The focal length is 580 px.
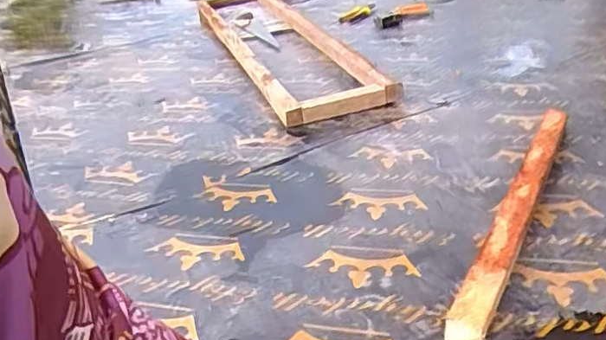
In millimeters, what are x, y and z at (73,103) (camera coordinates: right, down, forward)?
(-647, -188, 1630)

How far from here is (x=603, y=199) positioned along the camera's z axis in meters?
0.957

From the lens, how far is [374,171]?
1116 mm

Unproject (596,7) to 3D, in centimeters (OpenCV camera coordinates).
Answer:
(102.0, -56.5, 196.5)

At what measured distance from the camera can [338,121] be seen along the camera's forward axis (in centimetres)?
131.0

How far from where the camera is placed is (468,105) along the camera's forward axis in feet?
4.438

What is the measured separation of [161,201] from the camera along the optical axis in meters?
1.122

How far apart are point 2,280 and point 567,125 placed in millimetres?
1178

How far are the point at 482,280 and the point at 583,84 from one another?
0.812 meters

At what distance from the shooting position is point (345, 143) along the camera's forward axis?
48.52 inches

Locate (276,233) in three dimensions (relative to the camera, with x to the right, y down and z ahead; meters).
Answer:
(-0.045, 0.106, 0.983)

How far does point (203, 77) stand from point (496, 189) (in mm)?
962

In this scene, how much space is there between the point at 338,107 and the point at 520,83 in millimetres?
462

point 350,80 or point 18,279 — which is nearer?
point 18,279

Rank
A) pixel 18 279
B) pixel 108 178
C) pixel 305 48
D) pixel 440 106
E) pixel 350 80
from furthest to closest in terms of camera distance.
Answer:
1. pixel 305 48
2. pixel 350 80
3. pixel 440 106
4. pixel 108 178
5. pixel 18 279

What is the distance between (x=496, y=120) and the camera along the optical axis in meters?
1.249

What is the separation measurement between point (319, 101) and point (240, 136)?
0.661ft

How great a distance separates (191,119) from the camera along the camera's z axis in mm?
1439

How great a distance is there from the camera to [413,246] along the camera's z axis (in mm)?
902

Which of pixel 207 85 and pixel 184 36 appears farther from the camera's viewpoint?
pixel 184 36

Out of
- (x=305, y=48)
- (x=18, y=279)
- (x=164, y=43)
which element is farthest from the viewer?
(x=164, y=43)

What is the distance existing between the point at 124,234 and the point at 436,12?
4.421ft

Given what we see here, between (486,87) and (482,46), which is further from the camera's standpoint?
(482,46)
